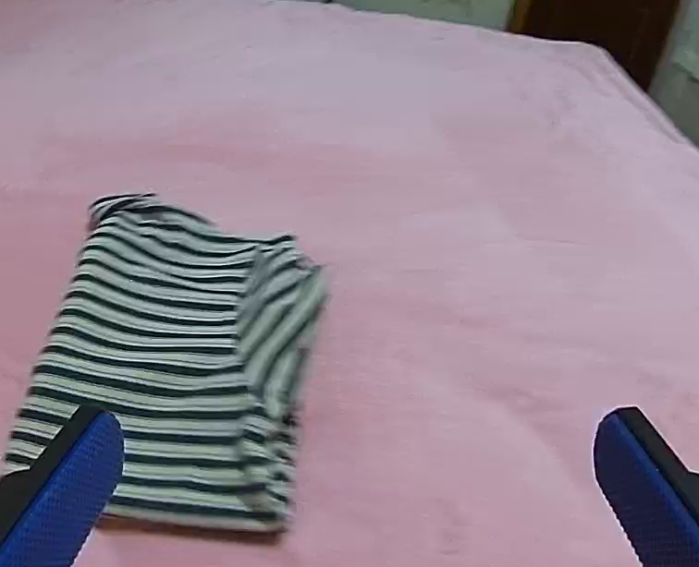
Is the small striped garment @ (178, 355) located more distant from the camera compared to the pink bed @ (448, 199)? Yes or no? -> no
Distance of the surface at (513, 361) from the lens (centimetres)? -> The camera is 51.3 cm from the surface at (513, 361).
Is the surface at (643, 31) nearer the camera than the surface at (364, 161), or is it the reverse? -> The surface at (364, 161), I think.
